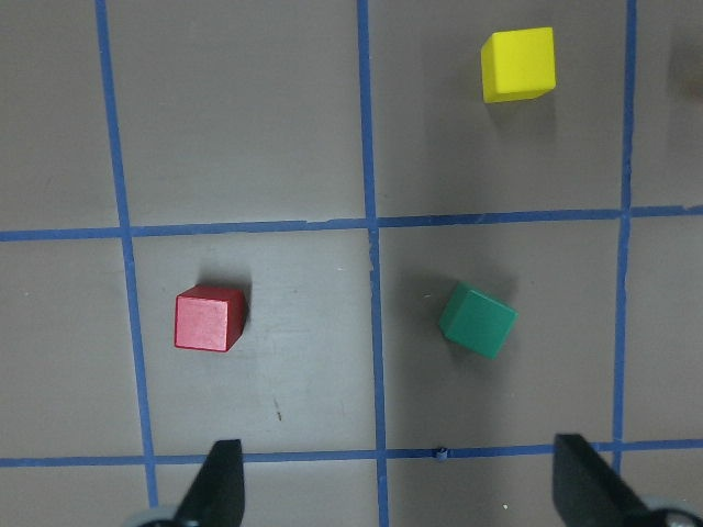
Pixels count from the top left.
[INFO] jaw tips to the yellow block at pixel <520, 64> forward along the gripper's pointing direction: 0.281 m
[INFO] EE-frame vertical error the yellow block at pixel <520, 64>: Up by 0.192 m
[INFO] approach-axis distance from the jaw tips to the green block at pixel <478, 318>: 0.287 m
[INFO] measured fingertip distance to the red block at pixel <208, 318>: 0.326 m
